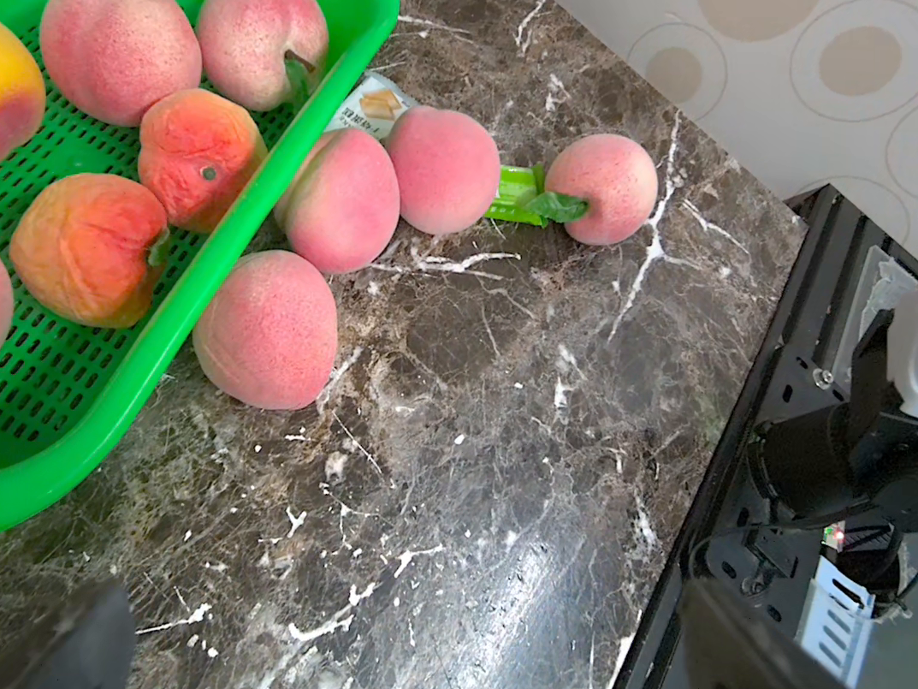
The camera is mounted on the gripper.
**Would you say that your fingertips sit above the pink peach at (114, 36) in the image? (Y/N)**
N

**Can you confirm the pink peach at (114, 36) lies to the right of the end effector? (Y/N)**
N

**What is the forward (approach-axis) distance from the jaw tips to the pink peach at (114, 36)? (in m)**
0.266

